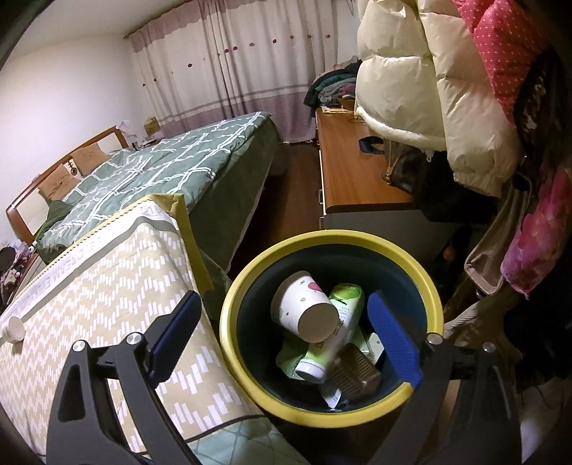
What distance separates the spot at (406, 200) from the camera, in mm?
523 mm
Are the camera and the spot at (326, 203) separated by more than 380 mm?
Yes
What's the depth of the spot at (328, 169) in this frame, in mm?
728 mm
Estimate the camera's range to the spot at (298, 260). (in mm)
296 mm
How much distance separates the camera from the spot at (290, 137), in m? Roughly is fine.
2.67 m
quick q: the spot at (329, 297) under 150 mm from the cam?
No
